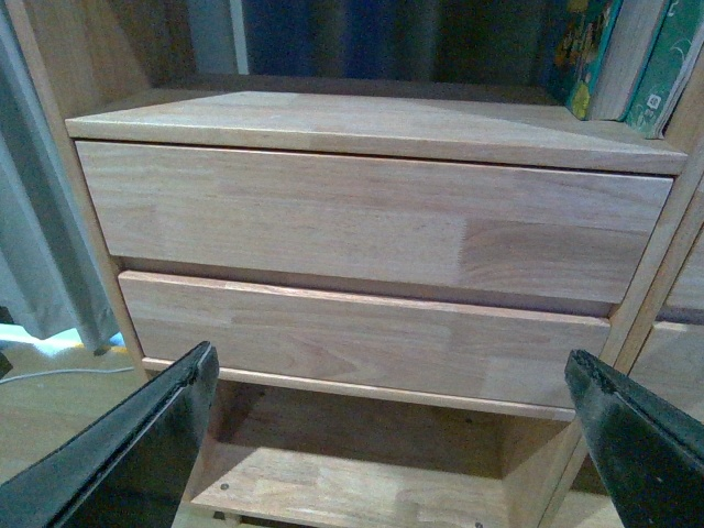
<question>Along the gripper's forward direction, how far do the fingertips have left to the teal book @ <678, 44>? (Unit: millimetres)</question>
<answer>Something like 329 mm.</answer>
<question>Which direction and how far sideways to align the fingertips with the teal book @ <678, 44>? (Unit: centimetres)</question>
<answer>Probably 26.3 cm right.</answer>
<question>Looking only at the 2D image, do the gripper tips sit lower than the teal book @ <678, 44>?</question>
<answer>Yes.</answer>
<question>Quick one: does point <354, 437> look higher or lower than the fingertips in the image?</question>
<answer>Point <354, 437> is lower in the image.</answer>
